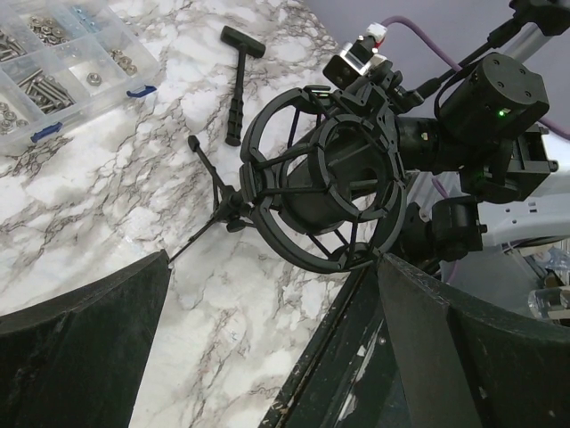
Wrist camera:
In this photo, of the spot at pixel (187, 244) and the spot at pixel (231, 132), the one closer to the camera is the spot at pixel (187, 244).
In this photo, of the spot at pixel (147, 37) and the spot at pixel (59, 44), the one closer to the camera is the spot at pixel (59, 44).
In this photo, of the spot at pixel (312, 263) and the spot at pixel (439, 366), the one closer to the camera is the spot at pixel (439, 366).
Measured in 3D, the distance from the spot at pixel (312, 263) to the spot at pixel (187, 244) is 210 mm.
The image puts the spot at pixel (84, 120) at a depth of 394 mm.
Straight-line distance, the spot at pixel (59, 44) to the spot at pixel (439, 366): 464 mm.
